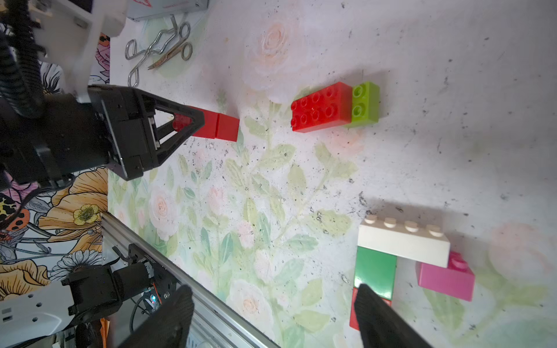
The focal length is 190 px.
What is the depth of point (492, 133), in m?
0.152
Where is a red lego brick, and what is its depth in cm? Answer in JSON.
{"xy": [322, 110], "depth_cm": 19.1}
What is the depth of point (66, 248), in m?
0.575
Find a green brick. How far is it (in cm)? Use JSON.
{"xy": [376, 264], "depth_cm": 17.3}
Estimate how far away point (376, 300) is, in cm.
7.9
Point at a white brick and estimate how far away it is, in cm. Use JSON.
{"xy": [393, 237], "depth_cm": 16.4}
